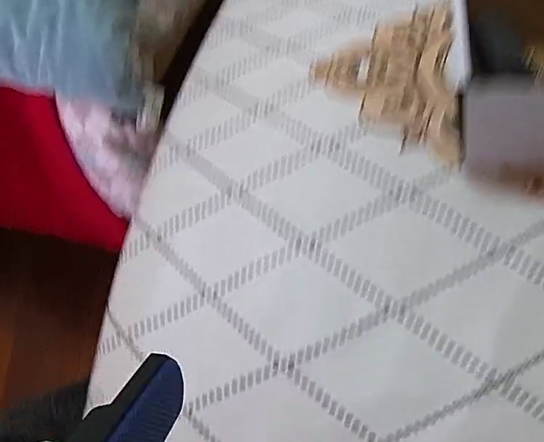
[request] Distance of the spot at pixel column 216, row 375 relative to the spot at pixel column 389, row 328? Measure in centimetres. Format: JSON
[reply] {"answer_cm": 9.5}
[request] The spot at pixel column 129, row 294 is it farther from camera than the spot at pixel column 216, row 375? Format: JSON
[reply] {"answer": true}
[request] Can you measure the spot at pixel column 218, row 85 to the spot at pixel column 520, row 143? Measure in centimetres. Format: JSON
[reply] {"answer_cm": 22.9}
